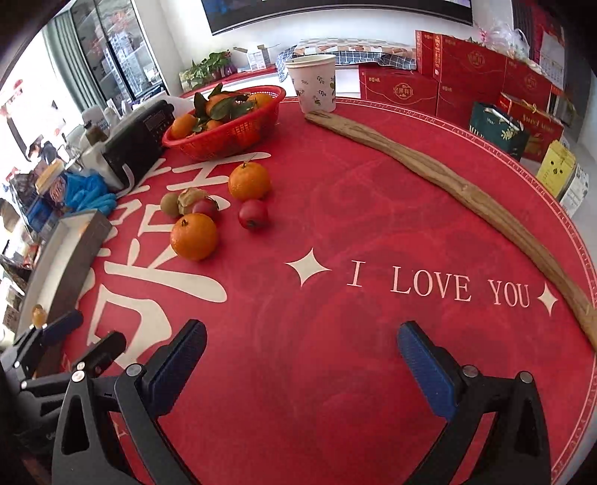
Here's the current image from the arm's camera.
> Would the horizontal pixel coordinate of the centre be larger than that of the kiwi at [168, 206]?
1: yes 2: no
1
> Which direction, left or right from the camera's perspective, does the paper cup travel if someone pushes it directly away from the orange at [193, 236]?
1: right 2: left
1
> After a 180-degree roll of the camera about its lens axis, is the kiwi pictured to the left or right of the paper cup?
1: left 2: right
2
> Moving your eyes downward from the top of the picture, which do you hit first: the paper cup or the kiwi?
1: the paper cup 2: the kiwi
1
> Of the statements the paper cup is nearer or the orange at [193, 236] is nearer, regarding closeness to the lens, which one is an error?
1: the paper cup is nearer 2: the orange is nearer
1
